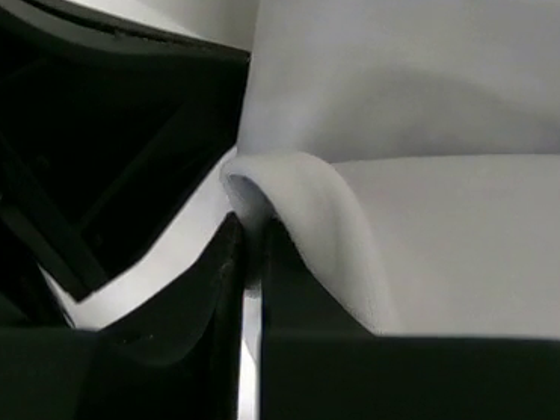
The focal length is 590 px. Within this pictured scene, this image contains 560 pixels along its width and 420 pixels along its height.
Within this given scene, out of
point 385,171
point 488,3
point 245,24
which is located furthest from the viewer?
point 245,24

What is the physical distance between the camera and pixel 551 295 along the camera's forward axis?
136 mm

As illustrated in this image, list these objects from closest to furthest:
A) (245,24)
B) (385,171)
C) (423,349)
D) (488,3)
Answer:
(423,349), (488,3), (385,171), (245,24)

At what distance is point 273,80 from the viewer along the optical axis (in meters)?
0.166

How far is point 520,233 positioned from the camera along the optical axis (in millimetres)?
137

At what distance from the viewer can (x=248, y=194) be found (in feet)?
0.449

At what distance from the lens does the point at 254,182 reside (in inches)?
5.28

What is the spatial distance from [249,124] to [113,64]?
0.170 ft

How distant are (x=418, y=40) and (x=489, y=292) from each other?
0.201 ft

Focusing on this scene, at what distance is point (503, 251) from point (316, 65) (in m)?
0.067

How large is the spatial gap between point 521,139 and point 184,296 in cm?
9.2

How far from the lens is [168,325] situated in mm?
81

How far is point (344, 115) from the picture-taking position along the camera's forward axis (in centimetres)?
16.1

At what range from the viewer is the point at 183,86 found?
0.148m

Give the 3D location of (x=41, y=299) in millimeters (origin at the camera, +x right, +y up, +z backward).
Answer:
(-54, -20, -136)

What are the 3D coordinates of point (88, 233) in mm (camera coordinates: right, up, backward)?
(-47, -5, -145)

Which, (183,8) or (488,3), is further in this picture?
(183,8)

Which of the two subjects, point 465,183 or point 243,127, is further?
point 243,127

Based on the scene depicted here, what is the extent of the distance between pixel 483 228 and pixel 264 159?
5.3 centimetres

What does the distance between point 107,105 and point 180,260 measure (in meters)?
0.160

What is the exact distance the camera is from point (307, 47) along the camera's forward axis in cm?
15.6

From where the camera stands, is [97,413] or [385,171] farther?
[385,171]

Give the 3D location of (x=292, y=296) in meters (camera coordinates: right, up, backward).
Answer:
(0.002, -0.013, -0.094)
